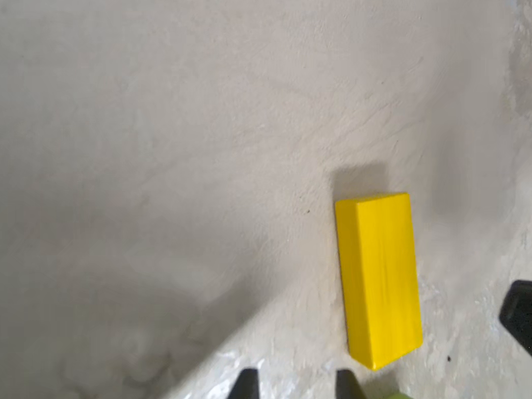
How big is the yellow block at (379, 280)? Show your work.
True span ≈ 6.0 cm
Endpoints: (372, 197), (387, 364)
Apparent span = √((387 − 372)² + (364 − 197)²) = 168 px
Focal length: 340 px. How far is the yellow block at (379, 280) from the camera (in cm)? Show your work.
Depth = focal length × true span ÷ apparent span = 340 × 6.0 ÷ 168 = 12.1 cm
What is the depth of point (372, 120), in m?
0.142
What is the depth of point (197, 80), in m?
0.103
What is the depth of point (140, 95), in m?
0.094
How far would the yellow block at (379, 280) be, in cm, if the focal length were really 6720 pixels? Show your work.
Depth = focal length × true span ÷ apparent span = 6720 × 6.0 ÷ 168 = 240.0 cm
